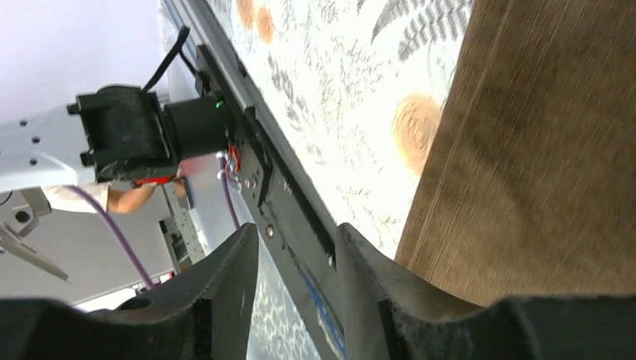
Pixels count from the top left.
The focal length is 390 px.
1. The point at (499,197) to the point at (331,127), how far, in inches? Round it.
Around 5 inches
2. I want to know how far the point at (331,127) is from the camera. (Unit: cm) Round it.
Around 26 centimetres
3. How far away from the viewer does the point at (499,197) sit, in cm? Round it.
Around 15 centimetres
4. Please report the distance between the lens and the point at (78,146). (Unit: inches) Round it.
Around 13 inches
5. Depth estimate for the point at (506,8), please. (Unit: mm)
Around 124 millimetres
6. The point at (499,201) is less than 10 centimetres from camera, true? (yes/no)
No
